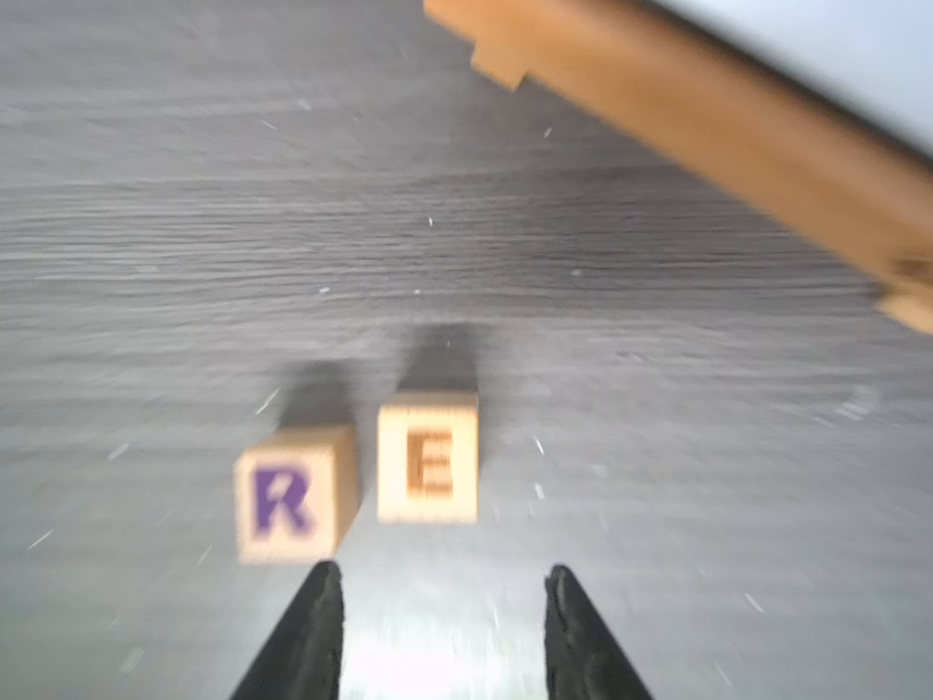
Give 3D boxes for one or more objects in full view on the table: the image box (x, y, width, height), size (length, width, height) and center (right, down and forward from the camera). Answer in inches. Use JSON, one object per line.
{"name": "wooden letter block", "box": [378, 392, 100, 130], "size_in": [1.4, 1.2, 1.2], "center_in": [-0.4, 1.1, 7.0]}

